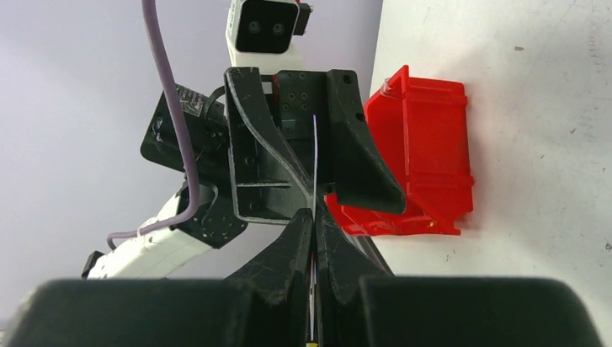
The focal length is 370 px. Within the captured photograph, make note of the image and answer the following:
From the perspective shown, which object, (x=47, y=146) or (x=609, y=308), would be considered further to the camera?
(x=47, y=146)

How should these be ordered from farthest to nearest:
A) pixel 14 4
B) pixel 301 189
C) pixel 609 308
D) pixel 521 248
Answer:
pixel 14 4
pixel 521 248
pixel 609 308
pixel 301 189

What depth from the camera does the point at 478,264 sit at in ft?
1.211

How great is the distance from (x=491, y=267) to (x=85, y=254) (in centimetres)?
77.9

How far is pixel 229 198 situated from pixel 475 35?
12.31 inches

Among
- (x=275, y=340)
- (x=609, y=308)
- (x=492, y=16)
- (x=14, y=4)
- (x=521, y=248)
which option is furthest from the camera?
(x=14, y=4)

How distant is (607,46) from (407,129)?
0.172 meters

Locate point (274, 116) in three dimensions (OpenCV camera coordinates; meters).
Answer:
(-0.023, -0.041, 0.264)

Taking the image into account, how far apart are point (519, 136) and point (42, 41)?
75.3cm

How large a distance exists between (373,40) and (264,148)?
1.881 feet

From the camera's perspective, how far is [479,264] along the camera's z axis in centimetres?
36.9

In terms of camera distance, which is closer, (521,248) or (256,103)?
(256,103)

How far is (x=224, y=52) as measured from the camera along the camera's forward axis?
0.695 m

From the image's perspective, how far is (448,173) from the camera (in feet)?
1.227

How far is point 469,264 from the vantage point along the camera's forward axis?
1.260 ft

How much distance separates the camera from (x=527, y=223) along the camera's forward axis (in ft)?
1.005

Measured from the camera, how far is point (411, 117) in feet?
1.229

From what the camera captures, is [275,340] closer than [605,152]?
Yes

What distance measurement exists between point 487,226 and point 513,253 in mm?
41

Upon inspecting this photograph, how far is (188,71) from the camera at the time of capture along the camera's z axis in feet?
2.286

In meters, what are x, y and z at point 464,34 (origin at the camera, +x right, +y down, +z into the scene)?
(0.181, -0.159, 0.408)

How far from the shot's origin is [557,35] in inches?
11.07

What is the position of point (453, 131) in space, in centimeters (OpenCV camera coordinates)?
(16.0, -4.5, 39.0)
